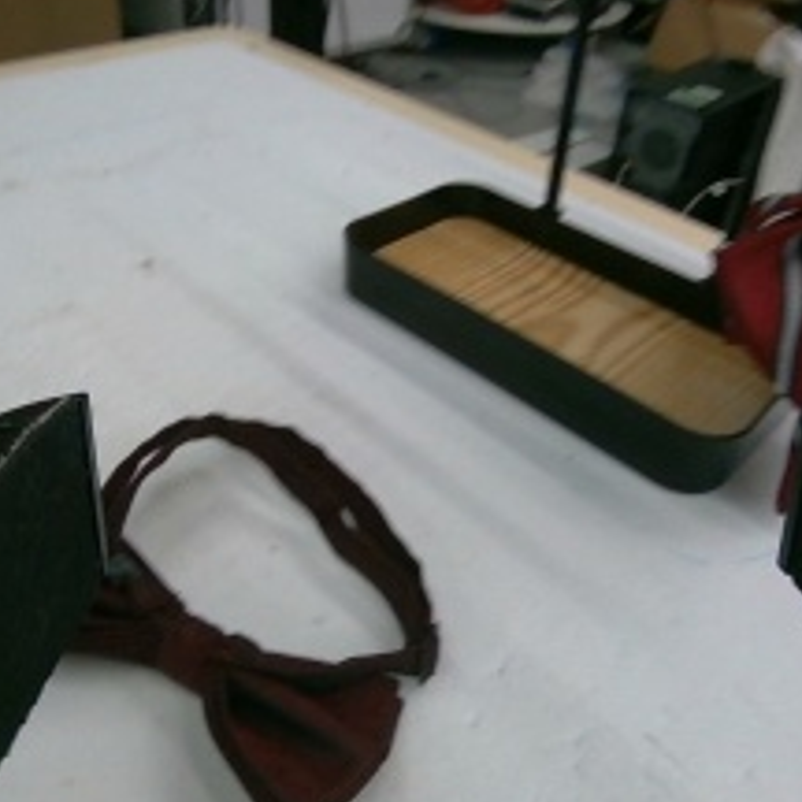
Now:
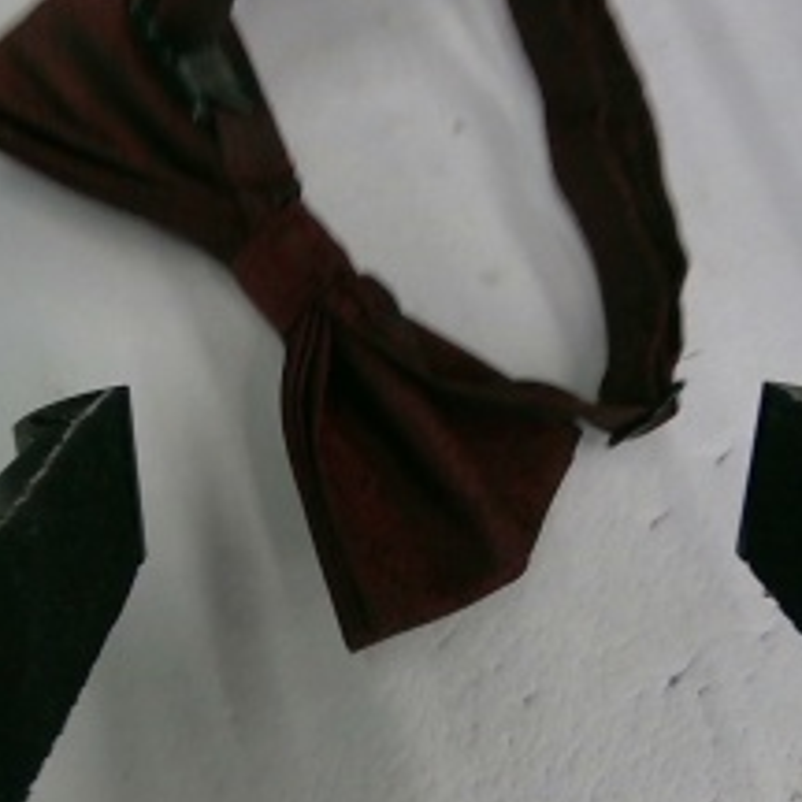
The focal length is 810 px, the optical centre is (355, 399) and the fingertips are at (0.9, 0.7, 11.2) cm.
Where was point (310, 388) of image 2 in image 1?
[217, 706]
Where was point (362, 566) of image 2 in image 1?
[274, 782]
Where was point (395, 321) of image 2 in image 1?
[259, 652]
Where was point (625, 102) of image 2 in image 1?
[353, 499]
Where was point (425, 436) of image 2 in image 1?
[295, 707]
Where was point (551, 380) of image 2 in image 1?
[368, 653]
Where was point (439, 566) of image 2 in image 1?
[324, 773]
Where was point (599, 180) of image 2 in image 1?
[356, 543]
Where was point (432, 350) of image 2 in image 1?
[290, 664]
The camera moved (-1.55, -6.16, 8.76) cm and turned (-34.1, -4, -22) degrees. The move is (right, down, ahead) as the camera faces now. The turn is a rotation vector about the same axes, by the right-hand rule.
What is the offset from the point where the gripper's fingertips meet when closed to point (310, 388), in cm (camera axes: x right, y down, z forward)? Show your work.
Same point in image 1: (217, 706)
Lens distortion: small
With the camera's turn undone = (217, 706) rotated by (34.1, 4, 22) degrees = (268, 157)
Shift in y = 157 - 388 = -231 px
Pixels from centre = 157 - 399 = -242 px
Depth = (focal length * move down - pixels from centre * move ahead) / shift = (810 * (-6.16) - (-242) * 8.76) / (-231) = (-4989.6 - (-2119.92)) / (-231) = -2869.68 / (-231) = 12.4 cm
Right of the camera = (x - centre x) * depth / focal length = (310 - 355) * 12.4 / 810 = -0.7 cm
Down from the camera = (y - centre y) * depth / focal length = (388 - 399) * 12.4 / 810 = -0.2 cm
Offset = (right, down, depth) - fingertips = (-0.7, -0.2, 12.4) - (0.9, 0.7, 11.2) = (-1.6, -0.9, 1.2) cm
Would closing now pinch that exact spot? maybe
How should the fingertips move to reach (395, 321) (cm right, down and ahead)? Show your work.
Same point in image 1: (259, 652)
Lens distortion: small
With the camera's turn undone = (259, 652) rotated by (34.1, 4, 22) degrees = (322, 123)
Shift in y = 123 - 321 = -198 px
Pixels from centre = 123 - 399 = -276 px
Depth = (focal length * move down - pixels from centre * move ahead) / shift = (810 * (-6.16) - (-276) * 8.76) / (-198) = (-4989.6 - (-2417.76)) / (-198) = -2571.84 / (-198) = 13.0 cm
Right of the camera = (x - centre x) * depth / focal length = (395 - 355) * 13.0 / 810 = 0.6 cm
Down from the camera = (y - centre y) * depth / focal length = (321 - 399) * 13.0 / 810 = -1.3 cm
Offset = (right, down, depth) - fingertips = (0.6, -1.3, 13.0) - (0.9, 0.7, 11.2) = (-0.3, -2.0, 1.8) cm
Would closing now pinch that exact spot? no
